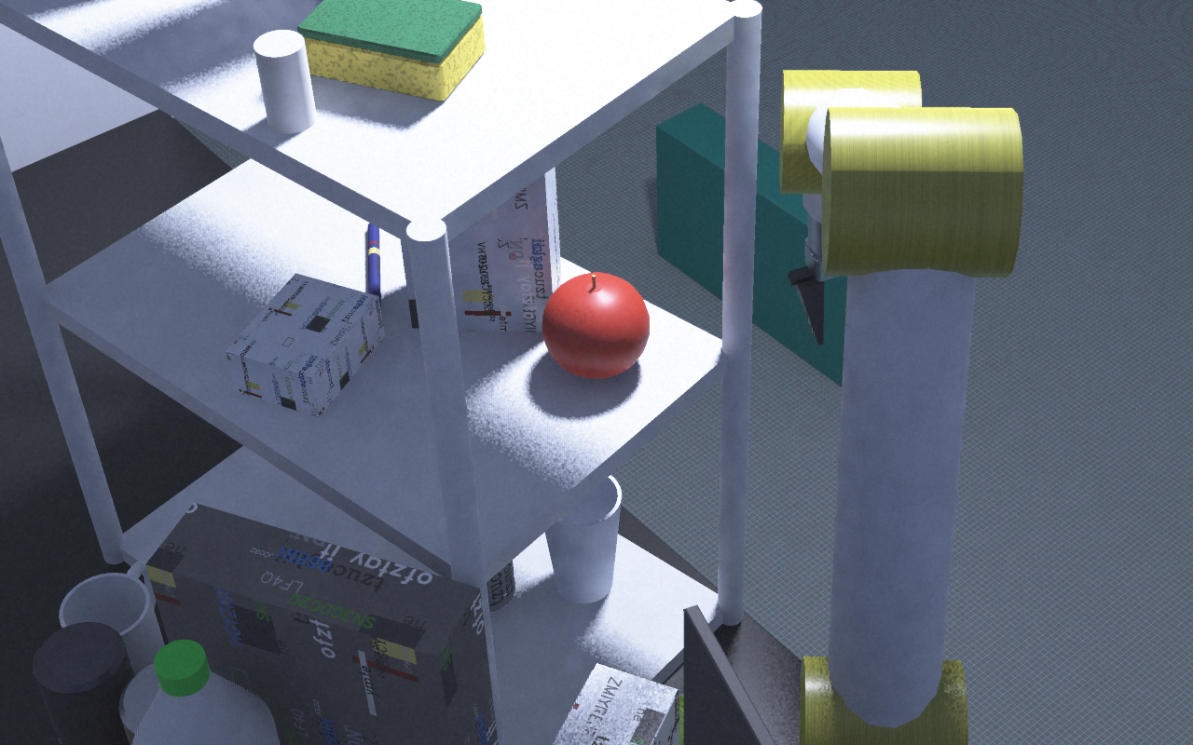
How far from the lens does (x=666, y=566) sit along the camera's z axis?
4.916ft

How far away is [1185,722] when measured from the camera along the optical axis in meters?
2.450

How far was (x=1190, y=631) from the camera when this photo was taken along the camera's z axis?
256.3 cm

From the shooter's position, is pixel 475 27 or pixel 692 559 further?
pixel 692 559

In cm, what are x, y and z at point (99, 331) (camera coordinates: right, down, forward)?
(-36.0, -3.0, 132.1)

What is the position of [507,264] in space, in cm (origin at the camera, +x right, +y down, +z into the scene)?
(-6.2, -7.5, 126.2)

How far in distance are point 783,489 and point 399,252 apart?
150.7 centimetres

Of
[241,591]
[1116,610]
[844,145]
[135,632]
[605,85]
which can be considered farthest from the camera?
[1116,610]

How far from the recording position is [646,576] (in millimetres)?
1491

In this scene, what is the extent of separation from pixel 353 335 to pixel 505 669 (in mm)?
321

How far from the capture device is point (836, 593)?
1118 mm

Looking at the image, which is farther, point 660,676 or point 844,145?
point 660,676

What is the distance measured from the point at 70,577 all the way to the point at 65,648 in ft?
0.733

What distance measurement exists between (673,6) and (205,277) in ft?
1.481

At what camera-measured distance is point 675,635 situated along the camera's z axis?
1.445 meters

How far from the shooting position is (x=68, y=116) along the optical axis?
198.1cm

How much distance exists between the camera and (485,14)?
3.623 feet
